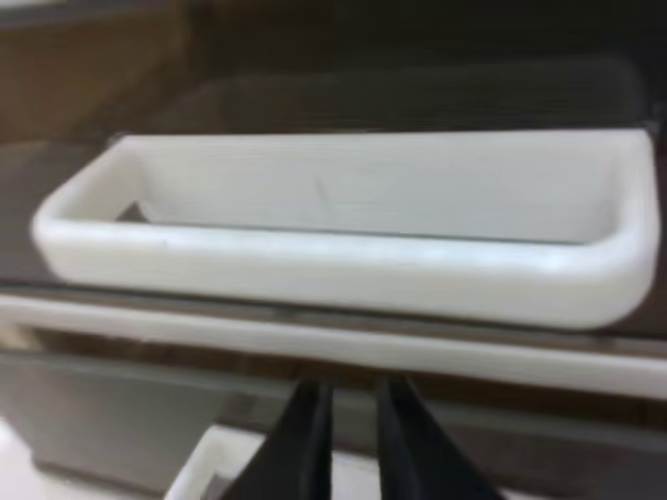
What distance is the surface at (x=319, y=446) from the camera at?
about 9.6 cm

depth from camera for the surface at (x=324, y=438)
about 10.2 cm

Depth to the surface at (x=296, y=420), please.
about 9.9 cm

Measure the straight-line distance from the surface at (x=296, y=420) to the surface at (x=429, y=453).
about 2.2 cm

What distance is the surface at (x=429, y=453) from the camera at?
about 8.9 cm

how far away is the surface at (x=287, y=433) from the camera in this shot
about 9.5 cm

